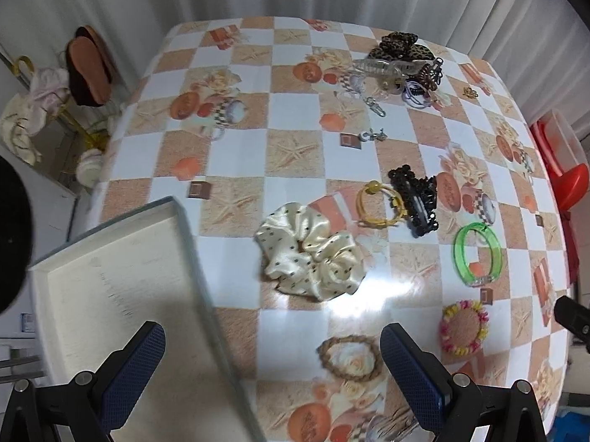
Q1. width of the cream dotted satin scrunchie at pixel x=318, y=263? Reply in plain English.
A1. The width of the cream dotted satin scrunchie at pixel x=318, y=263 is 7.1 cm.

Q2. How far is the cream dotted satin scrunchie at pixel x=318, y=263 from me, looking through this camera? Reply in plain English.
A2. Relative to the camera, the cream dotted satin scrunchie at pixel x=318, y=263 sits at a depth of 21.2 cm.

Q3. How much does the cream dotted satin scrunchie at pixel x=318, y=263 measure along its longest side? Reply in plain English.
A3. The overall length of the cream dotted satin scrunchie at pixel x=318, y=263 works out to 10.3 cm.

